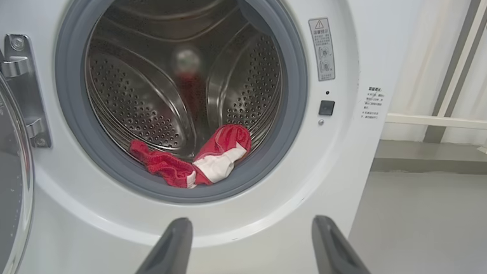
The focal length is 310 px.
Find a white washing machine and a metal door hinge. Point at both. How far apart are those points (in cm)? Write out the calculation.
White washing machine: pixel (40, 38), depth ~ 35.3 cm
Metal door hinge: pixel (18, 68), depth ~ 34.4 cm
Gap across the image ~ 4.4 cm
Depth gap = 35.3 - 34.4 = 0.9 cm
Distance = sqrt(gap across the image**2 + depth gap**2) = sqrt(4.4**2 + 0.9**2) = 4.5 cm
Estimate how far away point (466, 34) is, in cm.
137.0
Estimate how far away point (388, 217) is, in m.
1.062
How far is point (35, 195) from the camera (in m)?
0.426
